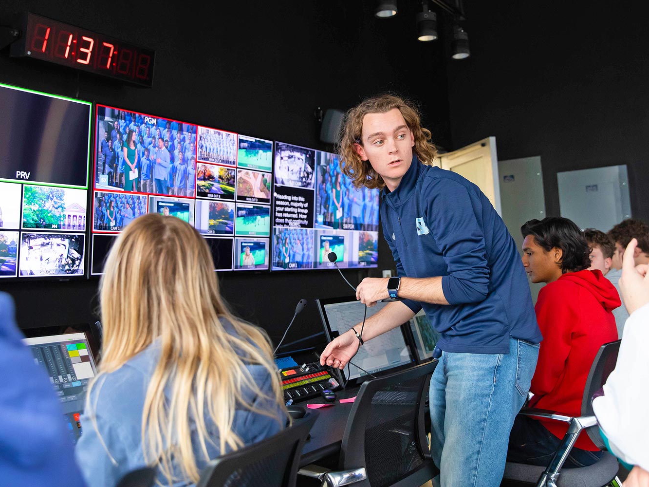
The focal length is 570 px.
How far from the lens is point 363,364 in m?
2.64

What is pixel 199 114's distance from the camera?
308 centimetres

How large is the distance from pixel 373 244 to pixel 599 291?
205 cm

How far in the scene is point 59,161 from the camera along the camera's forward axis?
7.82 feet

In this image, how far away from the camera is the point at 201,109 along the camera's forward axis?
10.1 feet

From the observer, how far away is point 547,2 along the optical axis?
5153 mm

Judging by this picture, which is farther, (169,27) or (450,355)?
(169,27)

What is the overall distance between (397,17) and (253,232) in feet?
8.79

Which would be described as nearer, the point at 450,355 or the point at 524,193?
the point at 450,355

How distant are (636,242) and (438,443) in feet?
3.74

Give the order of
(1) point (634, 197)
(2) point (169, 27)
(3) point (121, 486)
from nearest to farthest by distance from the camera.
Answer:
(3) point (121, 486), (2) point (169, 27), (1) point (634, 197)

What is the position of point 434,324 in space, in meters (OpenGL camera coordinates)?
(0.37, -0.27, -1.94)

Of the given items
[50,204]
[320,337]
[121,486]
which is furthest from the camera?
[320,337]

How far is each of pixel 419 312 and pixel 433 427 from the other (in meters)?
1.33

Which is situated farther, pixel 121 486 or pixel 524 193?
pixel 524 193

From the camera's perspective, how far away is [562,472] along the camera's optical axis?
2019mm

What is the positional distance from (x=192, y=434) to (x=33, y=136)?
1701mm

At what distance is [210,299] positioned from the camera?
1267mm

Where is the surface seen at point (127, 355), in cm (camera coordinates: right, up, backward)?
(-41, -23, -117)

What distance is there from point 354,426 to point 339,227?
7.82ft

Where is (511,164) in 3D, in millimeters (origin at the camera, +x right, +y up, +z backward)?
(1730, 726, -5262)

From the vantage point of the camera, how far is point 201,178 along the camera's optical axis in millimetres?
3003

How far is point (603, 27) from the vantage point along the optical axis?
486 cm
